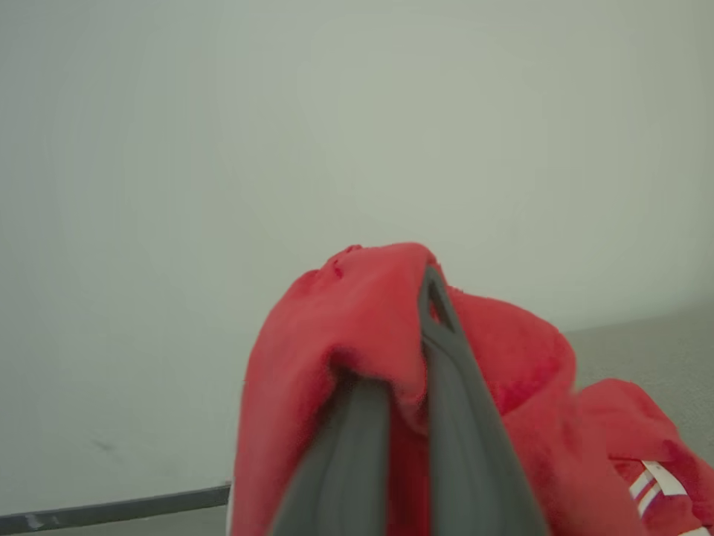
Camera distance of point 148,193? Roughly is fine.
around 22 in
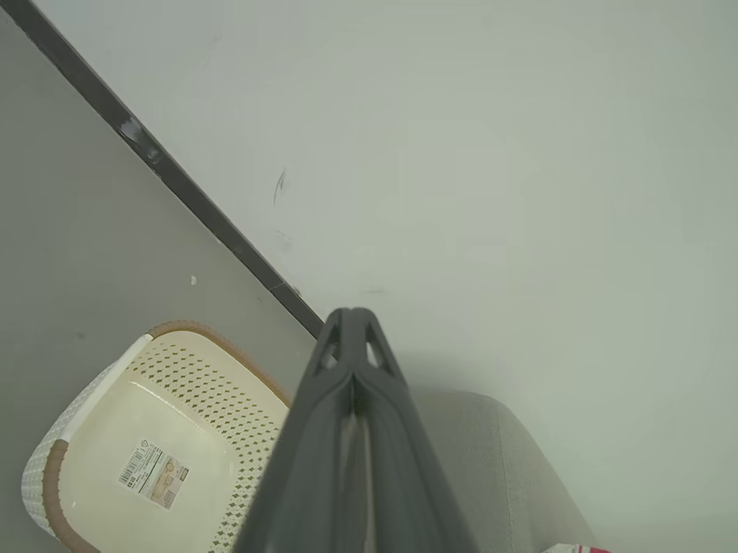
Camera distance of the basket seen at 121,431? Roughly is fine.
around 17 in
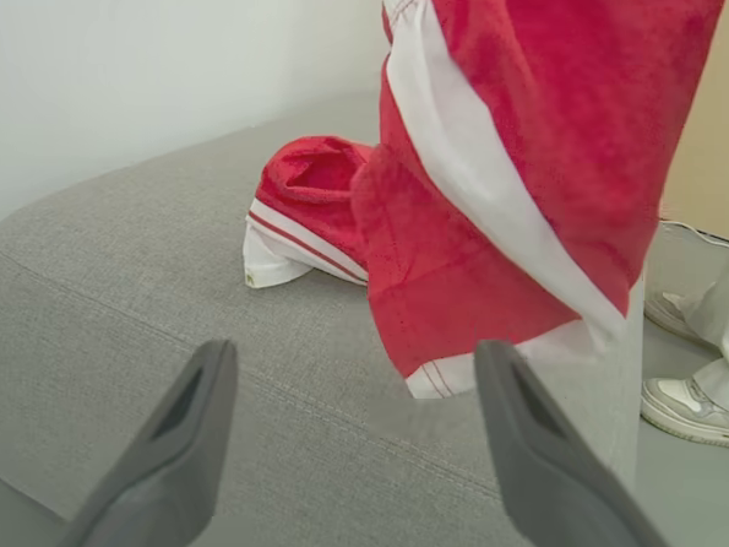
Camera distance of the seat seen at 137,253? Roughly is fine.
around 18 in
